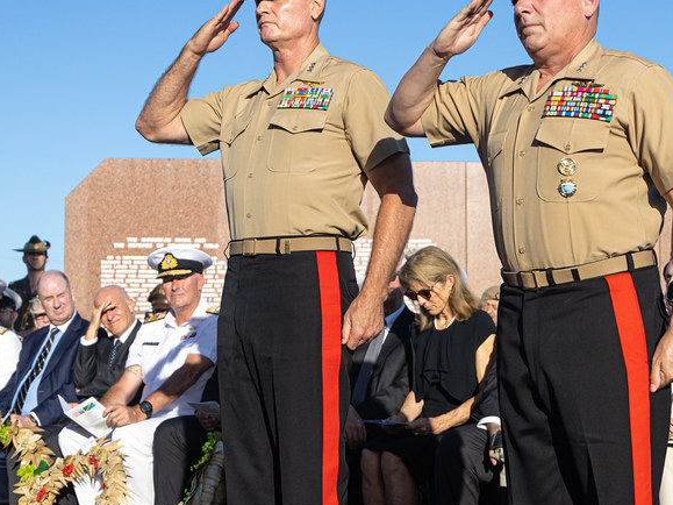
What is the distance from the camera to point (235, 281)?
11.5 feet

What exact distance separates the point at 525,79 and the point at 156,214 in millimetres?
12592

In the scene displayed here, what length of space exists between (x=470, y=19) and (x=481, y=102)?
0.30m

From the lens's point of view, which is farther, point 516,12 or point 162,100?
point 162,100

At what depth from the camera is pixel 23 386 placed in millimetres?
7024

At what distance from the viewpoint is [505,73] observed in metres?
3.15

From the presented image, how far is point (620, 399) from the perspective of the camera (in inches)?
107

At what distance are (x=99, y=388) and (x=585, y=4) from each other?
4487 millimetres

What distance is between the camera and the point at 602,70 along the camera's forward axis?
113 inches

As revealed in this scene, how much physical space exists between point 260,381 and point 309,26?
1176 millimetres

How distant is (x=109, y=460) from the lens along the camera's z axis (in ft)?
18.6

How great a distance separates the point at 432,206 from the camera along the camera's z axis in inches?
613

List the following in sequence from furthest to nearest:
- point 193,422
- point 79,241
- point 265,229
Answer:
point 79,241
point 193,422
point 265,229

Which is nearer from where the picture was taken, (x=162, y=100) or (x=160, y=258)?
(x=162, y=100)

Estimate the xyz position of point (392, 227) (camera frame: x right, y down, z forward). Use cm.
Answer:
(18, -8, 347)

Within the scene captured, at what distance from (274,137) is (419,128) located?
1.76ft

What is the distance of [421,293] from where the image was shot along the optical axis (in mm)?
5541

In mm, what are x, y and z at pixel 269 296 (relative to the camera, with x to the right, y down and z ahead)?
(-205, 133, 3411)

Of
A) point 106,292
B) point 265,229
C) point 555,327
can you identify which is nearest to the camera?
point 555,327

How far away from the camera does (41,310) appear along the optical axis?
10003 mm

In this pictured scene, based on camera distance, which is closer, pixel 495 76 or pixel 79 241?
pixel 495 76

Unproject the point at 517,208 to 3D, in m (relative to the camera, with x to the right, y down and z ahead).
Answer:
(0.48, -0.12, 2.90)

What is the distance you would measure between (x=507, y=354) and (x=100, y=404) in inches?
139
